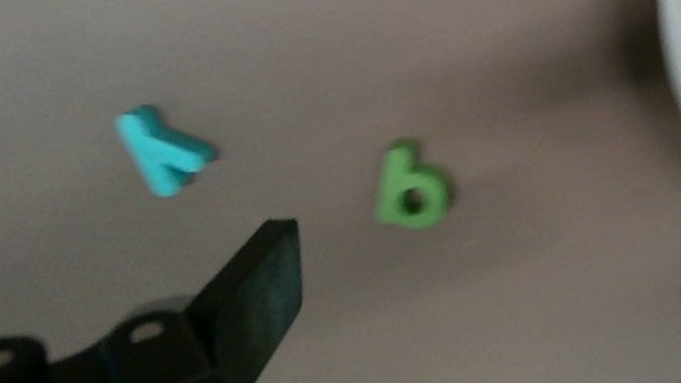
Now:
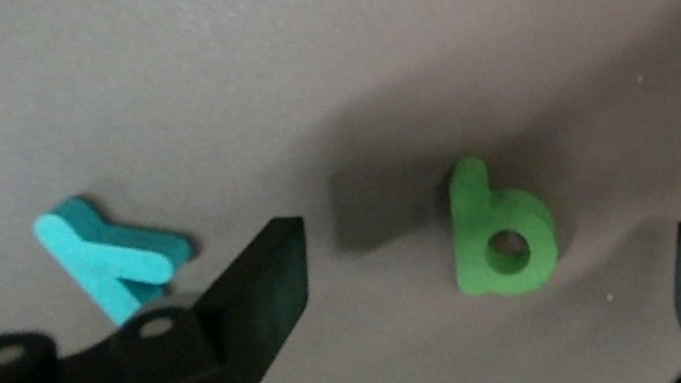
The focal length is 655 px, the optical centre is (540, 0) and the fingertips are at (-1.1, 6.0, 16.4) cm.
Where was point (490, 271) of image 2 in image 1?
[397, 211]
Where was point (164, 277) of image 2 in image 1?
[194, 168]
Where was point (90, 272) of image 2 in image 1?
[145, 156]
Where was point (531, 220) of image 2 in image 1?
[432, 186]
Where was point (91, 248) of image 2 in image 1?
[150, 141]
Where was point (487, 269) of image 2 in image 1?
[396, 210]
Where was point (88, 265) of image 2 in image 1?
[145, 152]
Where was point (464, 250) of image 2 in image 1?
[384, 196]
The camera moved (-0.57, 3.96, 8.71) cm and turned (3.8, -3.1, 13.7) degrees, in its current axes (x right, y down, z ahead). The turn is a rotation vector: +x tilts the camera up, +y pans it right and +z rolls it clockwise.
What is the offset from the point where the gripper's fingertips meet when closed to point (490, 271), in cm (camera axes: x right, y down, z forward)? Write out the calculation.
In image 1: (397, 211)
Lens distortion: small, but the shift is too small to rely on once the turn is undone
Depth: about 15.3 cm
Right of the camera = (x - centre x) * depth / focal length = (490 - 540) * 15.3 / 655 = -1.2 cm
Down from the camera = (y - centre y) * depth / focal length = (271 - 0) * 15.3 / 655 = 6.3 cm
From the fingertips = (right, down, depth) - fingertips = (-1.2, 6.3, 15.3) - (-1.1, 6.0, 16.4) = (-0.1, 0.3, -1.1) cm
Between the fingers? yes
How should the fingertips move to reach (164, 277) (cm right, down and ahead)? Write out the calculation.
In image 1: (194, 168)
Lens distortion: small
Without the rotation = (194, 168) rotated by (-3.8, 3.1, -13.7) degrees = (285, 284)
Disparity in x = 285 - 164 = 121 px
Pixels from centre = 285 - 540 = -255 px
Depth = (focal length * move right - pixels from centre * move ahead) / disparity = (655 * (-0.57) - (-255) * 8.71) / 121 = (-373.35 - (-2221.05)) / 121 = 1847.7 / 121 = 15.3 cm
Right of the camera = (x - centre x) * depth / focal length = (164 - 540) * 15.3 / 655 = -8.8 cm
Down from the camera = (y - centre y) * depth / focal length = (277 - 0) * 15.3 / 655 = 6.5 cm
From the fingertips = (right, down, depth) - fingertips = (-8.8, 6.5, 15.3) - (-1.1, 6.0, 16.4) = (-7.7, 0.5, -1.1) cm
Between the fingers? no
